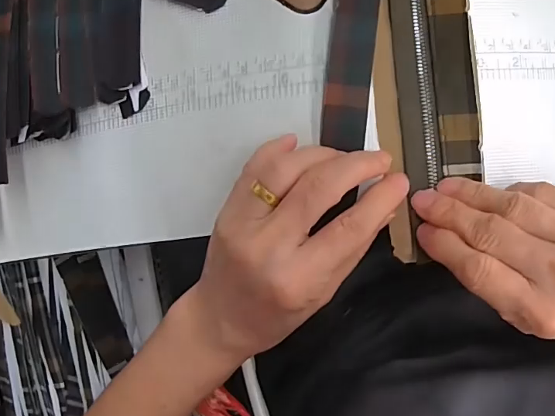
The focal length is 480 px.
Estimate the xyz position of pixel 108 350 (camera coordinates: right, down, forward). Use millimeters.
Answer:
(-161, 123, 406)

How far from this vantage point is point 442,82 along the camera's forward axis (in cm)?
22.6

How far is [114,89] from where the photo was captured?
0.251m

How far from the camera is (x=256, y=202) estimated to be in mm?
215

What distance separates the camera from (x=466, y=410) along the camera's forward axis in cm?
20.6

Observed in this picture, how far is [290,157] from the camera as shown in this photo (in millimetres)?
213

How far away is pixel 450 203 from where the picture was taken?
0.218 metres

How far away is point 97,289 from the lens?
0.413m

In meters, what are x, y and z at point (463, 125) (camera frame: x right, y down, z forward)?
(0.091, -0.043, 0.224)

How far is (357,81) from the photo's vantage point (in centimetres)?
23.2

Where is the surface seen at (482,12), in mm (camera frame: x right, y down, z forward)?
(101, -107, 220)

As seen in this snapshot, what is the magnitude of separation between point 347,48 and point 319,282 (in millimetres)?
116

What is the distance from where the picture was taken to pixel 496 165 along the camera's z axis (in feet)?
0.744
